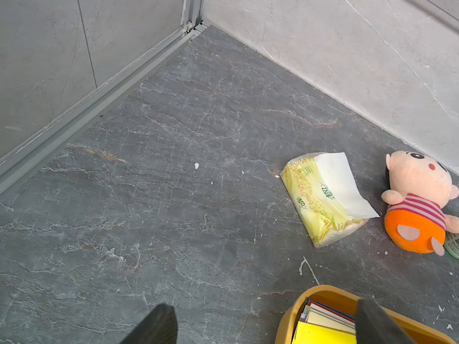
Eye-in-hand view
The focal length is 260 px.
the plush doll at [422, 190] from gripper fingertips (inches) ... 16.3
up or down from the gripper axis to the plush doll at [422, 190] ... down
